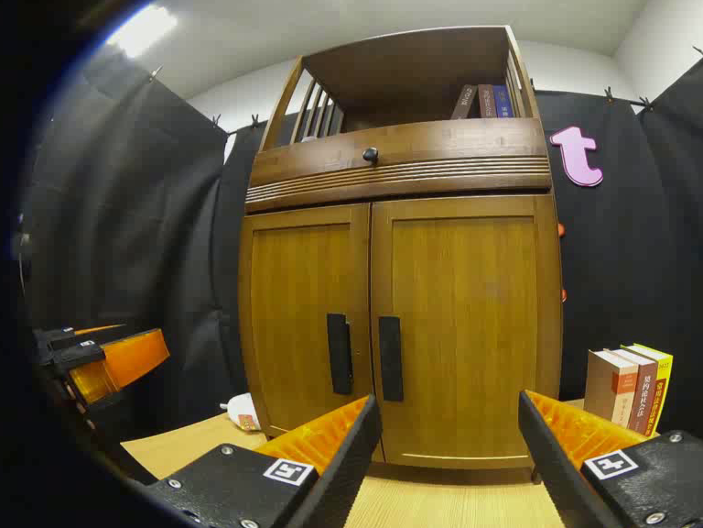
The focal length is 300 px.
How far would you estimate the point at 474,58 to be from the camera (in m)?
0.55

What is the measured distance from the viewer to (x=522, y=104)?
42.9 cm

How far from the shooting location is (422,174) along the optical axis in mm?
415

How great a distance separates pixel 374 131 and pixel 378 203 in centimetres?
15.6

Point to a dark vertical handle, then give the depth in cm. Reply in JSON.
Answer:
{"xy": [339, 354], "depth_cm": 41.1}

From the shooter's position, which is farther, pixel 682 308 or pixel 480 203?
pixel 682 308

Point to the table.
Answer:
(451, 519)

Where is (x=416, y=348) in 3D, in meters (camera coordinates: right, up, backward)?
(0.090, -0.141, -0.404)

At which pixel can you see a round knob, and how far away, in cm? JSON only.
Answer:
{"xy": [371, 156], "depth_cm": 43.6}

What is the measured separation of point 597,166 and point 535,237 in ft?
2.46

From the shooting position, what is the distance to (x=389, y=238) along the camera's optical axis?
1.421ft

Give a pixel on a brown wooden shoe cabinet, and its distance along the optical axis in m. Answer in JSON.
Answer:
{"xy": [401, 308], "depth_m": 0.418}

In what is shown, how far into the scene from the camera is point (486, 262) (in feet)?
1.22

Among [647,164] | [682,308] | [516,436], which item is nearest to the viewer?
[516,436]

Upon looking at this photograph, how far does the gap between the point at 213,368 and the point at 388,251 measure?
103.7 cm

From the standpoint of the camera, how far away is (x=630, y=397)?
0.26 meters

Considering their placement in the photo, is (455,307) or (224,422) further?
(224,422)

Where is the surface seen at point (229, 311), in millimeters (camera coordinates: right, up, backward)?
(-520, -213, -1130)

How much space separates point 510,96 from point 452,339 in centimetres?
67.7

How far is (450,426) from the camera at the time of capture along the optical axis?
37.2 cm

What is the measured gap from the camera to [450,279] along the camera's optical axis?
39.1cm
